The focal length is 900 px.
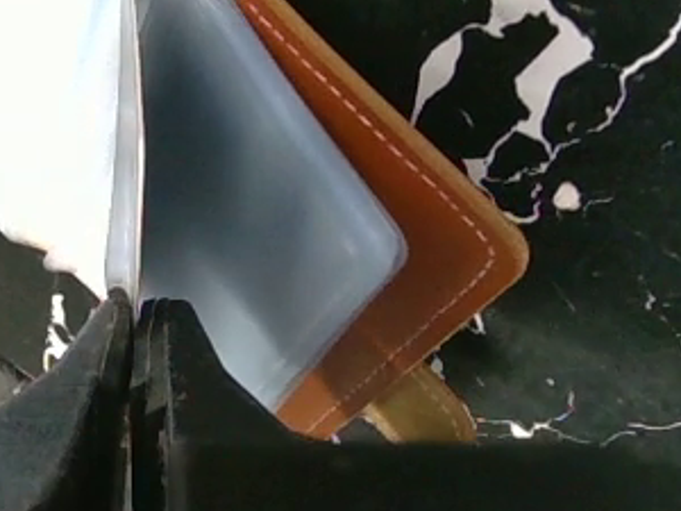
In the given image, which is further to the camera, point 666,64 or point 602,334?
point 602,334

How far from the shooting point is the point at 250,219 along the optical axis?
0.471 feet

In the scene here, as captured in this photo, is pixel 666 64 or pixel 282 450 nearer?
pixel 282 450

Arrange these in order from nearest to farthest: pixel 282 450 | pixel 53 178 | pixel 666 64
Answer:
pixel 282 450 → pixel 666 64 → pixel 53 178

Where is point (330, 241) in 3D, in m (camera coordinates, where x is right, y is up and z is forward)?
(-0.002, 0.002, 0.136)

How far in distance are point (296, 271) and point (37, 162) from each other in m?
0.066

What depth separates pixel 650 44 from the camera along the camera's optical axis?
122 mm

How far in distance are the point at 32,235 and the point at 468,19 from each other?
0.106 meters

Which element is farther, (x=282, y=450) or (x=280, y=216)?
(x=280, y=216)

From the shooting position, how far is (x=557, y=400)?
0.164m

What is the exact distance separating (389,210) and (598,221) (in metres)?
0.031

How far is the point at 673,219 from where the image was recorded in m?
0.135

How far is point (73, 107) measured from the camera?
0.528ft

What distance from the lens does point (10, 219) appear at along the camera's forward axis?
189 millimetres

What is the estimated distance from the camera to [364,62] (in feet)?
0.467

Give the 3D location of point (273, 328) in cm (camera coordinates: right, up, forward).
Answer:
(-1.1, -1.2, 15.0)

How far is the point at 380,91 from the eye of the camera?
0.144 m

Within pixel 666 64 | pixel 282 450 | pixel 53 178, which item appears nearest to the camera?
pixel 282 450

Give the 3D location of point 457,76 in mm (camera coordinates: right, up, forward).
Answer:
(17, 27, 137)

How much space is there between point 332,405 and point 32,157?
7.7 cm

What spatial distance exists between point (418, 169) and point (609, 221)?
0.029 m

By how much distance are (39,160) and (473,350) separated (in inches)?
3.59

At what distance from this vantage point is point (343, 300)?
5.45 inches
